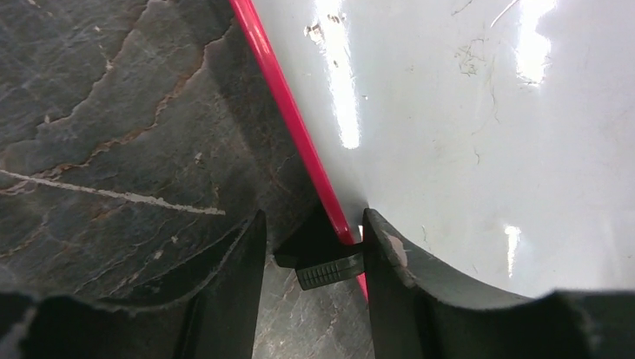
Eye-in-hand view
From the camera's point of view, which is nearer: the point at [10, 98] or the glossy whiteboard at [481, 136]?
Should be the point at [10, 98].
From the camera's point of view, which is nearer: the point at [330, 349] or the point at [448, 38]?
Should be the point at [448, 38].
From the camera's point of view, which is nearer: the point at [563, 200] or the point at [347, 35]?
Should be the point at [347, 35].
